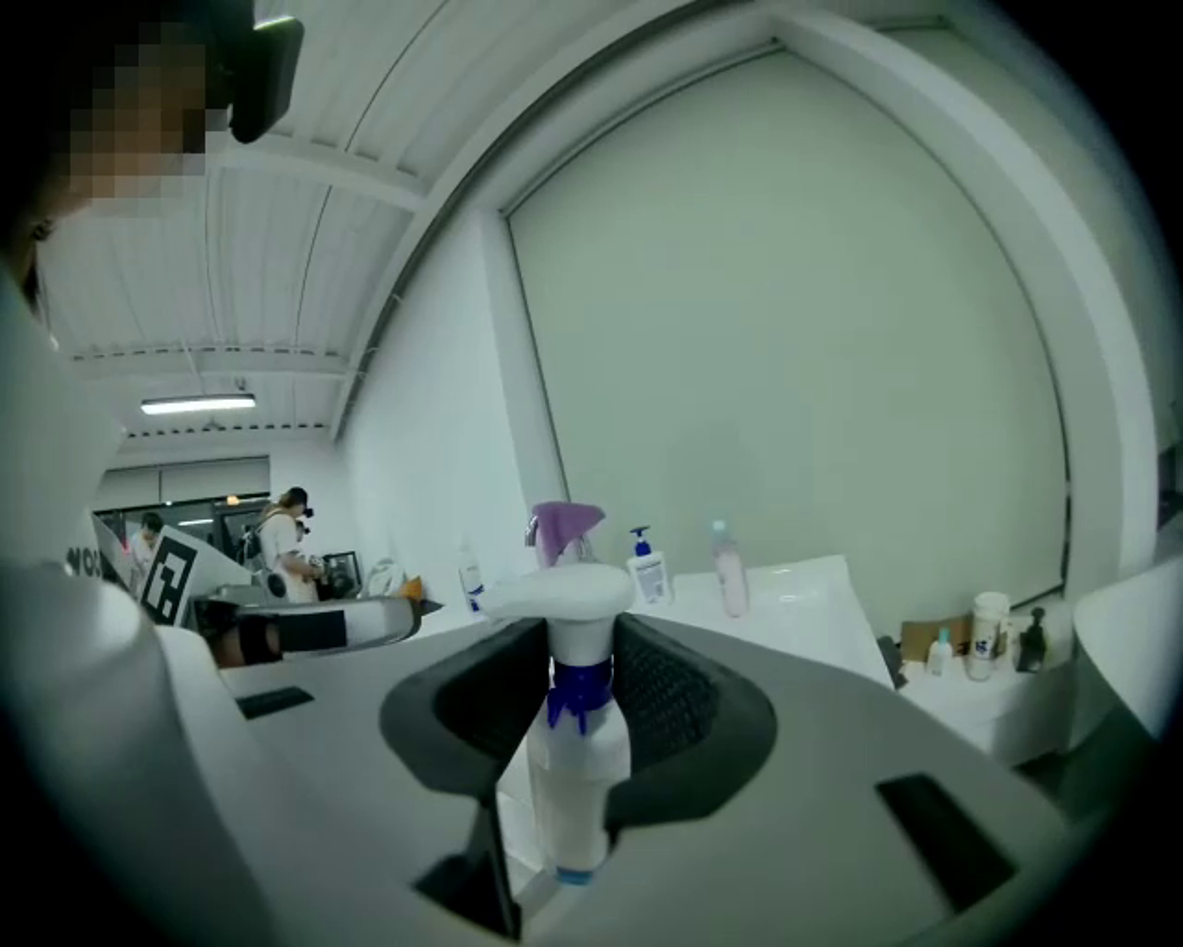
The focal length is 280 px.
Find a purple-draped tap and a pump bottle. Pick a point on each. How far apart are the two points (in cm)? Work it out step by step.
Purple-draped tap: pixel (566, 526), depth ≈ 59.4 cm
Pump bottle: pixel (649, 566), depth ≈ 52.7 cm
Difference in the image plane ≈ 18.2 cm
Depth difference = 59.4 - 52.7 = 6.7 cm
Distance = √(difference in the image plane² + depth difference²) = √(18.2² + 6.7²) = 19.4 cm
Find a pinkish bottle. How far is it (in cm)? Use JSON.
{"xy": [729, 570], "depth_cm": 43.9}
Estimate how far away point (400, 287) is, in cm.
151.9
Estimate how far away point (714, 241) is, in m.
0.598
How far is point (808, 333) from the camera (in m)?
0.512
